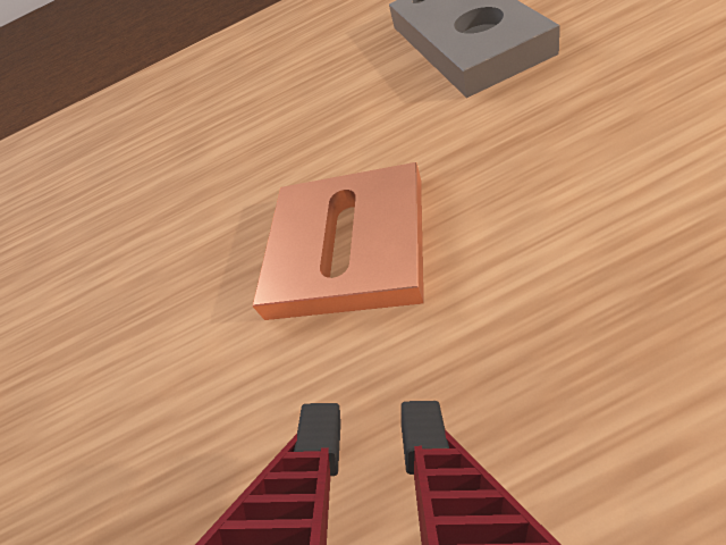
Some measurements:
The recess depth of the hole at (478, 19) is 0.010m.
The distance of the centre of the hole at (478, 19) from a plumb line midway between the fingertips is 0.244m.
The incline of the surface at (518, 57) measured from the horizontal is 90°.
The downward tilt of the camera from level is 50°.
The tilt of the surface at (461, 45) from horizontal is 0°.
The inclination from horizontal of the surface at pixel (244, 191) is 0°.
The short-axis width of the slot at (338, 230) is 0.013m.
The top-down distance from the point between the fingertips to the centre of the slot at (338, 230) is 0.098m.
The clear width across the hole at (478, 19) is 0.028m.
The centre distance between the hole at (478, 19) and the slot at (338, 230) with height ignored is 0.163m.
